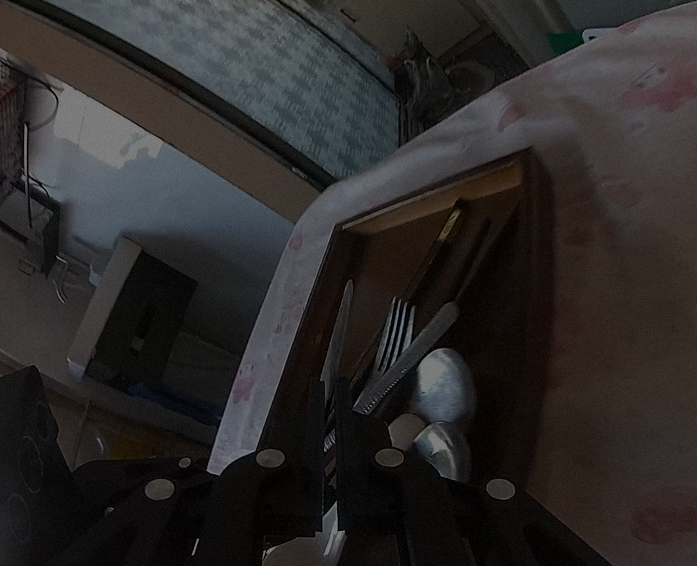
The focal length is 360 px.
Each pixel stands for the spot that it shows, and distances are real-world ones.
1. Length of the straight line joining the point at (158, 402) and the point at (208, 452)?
31.4 centimeters
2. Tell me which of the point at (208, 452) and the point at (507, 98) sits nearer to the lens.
the point at (507, 98)
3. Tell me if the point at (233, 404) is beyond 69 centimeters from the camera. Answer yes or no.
no
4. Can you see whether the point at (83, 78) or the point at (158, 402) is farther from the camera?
the point at (158, 402)
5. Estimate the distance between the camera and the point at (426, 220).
23.9 centimeters
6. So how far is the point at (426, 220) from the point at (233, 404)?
26.7 centimeters
